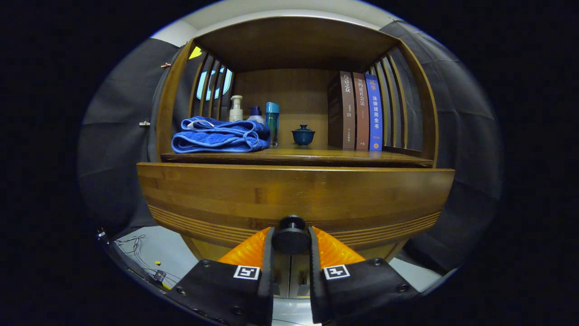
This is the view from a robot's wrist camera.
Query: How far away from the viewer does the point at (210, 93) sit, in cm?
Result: 36.0 cm
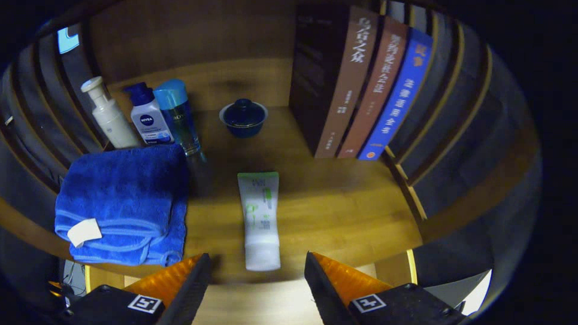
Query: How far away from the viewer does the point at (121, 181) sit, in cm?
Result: 15.8 cm
